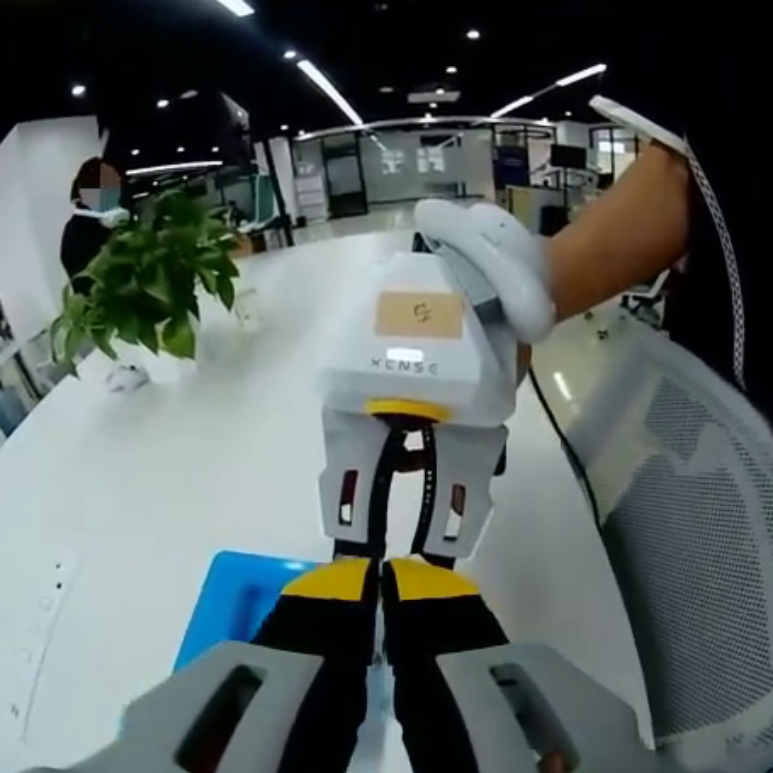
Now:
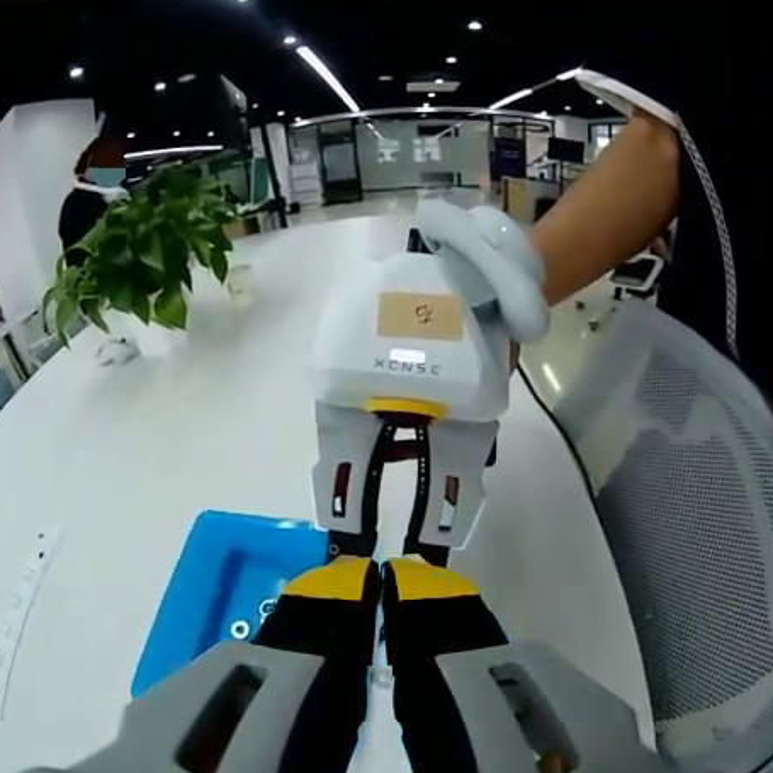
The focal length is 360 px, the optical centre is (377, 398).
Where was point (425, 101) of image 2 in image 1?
[427, 111]
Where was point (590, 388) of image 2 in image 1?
[601, 415]
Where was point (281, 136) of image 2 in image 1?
[284, 150]
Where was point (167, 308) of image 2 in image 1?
[175, 337]
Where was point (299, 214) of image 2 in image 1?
[306, 229]
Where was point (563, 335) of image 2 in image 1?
[571, 345]
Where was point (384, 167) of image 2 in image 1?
[389, 179]
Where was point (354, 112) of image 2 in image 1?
[357, 125]
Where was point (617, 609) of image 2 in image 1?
[622, 636]
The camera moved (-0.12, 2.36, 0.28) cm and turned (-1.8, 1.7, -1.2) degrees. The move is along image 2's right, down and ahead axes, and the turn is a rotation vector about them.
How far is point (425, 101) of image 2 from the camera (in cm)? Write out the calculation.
Match in image 1: (427, 111)
Lens distortion: too large to triangulate
Depth by eye ≈ 440.7 cm
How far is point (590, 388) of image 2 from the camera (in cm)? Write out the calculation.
Match in image 1: (601, 415)
Lens distortion: too large to triangulate
Depth by eye ≈ 33.4 cm
